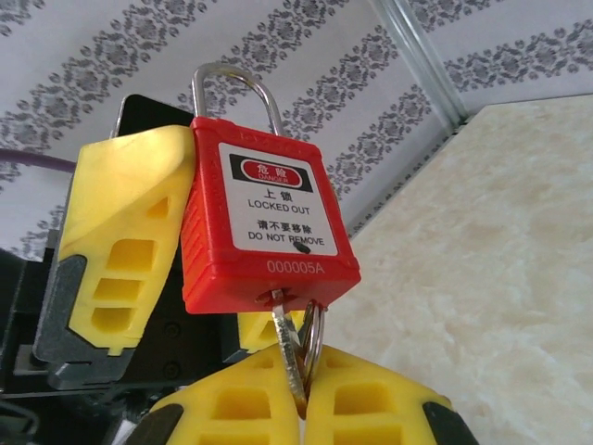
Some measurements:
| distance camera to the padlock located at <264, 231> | 0.08 m. |
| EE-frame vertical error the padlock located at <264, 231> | Up by 0.04 m. |
